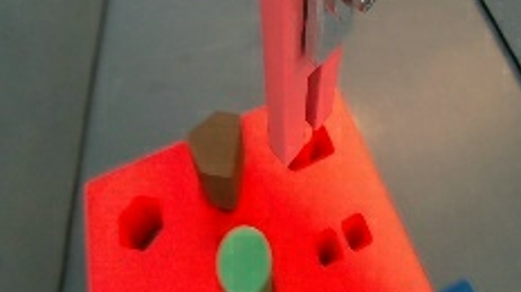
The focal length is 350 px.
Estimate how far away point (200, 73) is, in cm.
41.1
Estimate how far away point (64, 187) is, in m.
0.330
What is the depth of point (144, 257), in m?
0.262
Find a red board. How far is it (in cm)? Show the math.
Position in the image: (346, 266)
Edges: (88, 249), (407, 237)
Span in pixels = √((407 − 88)² + (249 − 237)²) = 319 px
Physical span ≈ 24.3 cm
Distance = focal length × physical span / span in pixels = 350 × 24.3 / 319 = 26.7 cm
